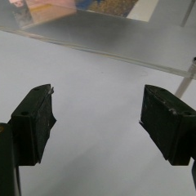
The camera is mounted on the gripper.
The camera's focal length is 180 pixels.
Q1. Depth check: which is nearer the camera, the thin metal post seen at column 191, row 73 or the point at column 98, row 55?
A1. The thin metal post seen at column 191, row 73

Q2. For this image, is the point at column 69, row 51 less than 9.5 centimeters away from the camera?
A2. No

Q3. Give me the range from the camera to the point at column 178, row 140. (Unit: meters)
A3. 0.078 meters

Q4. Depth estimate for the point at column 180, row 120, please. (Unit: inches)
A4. 3.0 inches

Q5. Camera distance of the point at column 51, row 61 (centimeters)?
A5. 19.8 centimeters

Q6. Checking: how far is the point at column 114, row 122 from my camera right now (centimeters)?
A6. 16.5 centimeters

